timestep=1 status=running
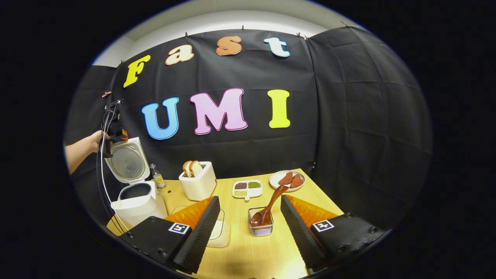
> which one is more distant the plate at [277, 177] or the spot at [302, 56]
It would be the spot at [302, 56].
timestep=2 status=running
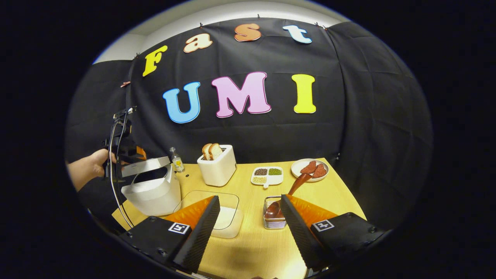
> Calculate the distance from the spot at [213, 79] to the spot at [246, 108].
My estimate is 33.2 centimeters.
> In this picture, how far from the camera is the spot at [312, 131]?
Roughly 78.3 centimeters.
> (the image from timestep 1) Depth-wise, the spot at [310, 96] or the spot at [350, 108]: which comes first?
The spot at [350, 108] is the nearer one.
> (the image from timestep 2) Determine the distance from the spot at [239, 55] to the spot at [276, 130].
Best guess: 64.7 centimeters.
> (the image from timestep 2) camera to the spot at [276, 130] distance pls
That's 79.7 centimeters.
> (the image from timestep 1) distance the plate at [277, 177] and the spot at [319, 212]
It's about 62.7 centimeters.
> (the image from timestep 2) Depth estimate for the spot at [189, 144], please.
I'd estimate 87.6 centimeters.
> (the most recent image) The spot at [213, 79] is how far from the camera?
The camera is 70.9 centimeters from the spot at [213, 79].
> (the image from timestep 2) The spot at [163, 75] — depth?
The depth is 66.8 centimeters.
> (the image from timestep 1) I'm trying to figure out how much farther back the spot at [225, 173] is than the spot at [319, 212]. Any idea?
I'd say 79.0 centimeters.
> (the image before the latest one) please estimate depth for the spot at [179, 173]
It's 82.6 centimeters away.
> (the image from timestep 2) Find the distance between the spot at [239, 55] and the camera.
About 64.3 centimeters.
